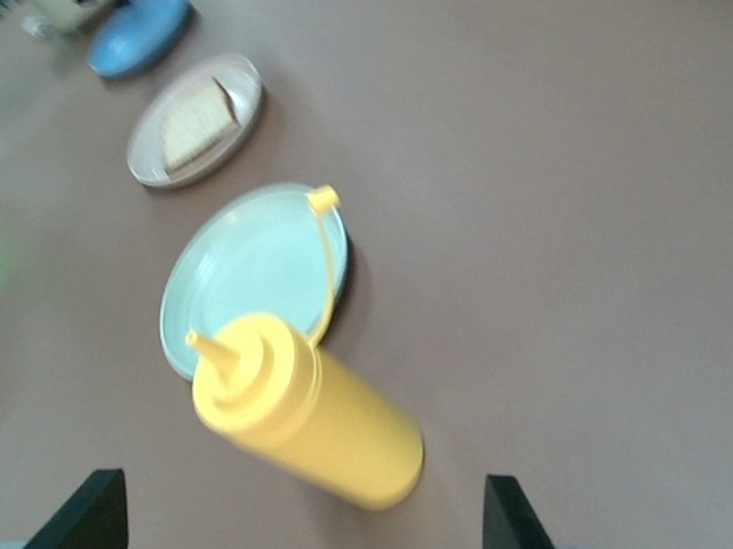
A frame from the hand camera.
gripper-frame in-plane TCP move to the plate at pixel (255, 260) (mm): 75 to the left / 18 up
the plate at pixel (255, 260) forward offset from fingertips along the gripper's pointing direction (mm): 414
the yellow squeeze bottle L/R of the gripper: left
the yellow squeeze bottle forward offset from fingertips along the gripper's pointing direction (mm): 113
